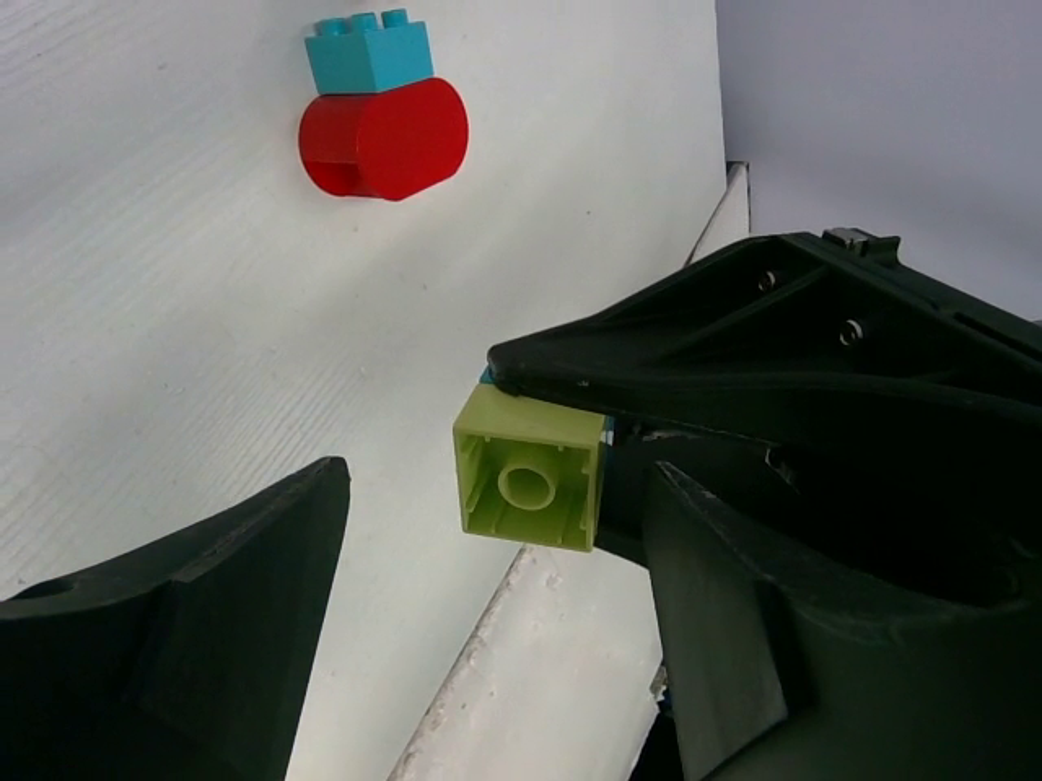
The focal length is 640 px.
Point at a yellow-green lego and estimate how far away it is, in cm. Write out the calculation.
Location: (529, 454)
Opposite edges: (515, 539), (536, 400)
Apparent span = sqrt((536 - 515)^2 + (539 - 400)^2) = 141 px
Physical span: about 3.3 cm
Depth = focal length * physical span / apparent span = 640 * 3.3 / 141 = 15.0 cm
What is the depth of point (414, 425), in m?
0.326
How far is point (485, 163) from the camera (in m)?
0.325
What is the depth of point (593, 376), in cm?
13.6
